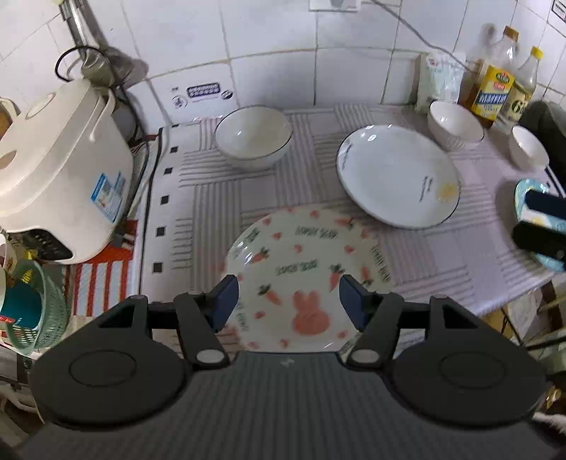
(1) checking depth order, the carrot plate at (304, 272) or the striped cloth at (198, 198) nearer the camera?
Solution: The carrot plate sits closer.
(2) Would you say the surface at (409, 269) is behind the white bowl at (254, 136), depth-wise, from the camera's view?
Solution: No.
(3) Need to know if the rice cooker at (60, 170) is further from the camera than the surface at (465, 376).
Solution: Yes.
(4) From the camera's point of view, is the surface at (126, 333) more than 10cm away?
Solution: No.
